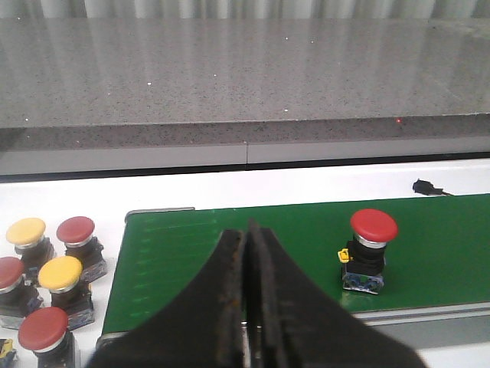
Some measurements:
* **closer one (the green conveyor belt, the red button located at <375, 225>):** red button
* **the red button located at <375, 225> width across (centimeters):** 3.8
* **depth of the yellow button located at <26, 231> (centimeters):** 40.3
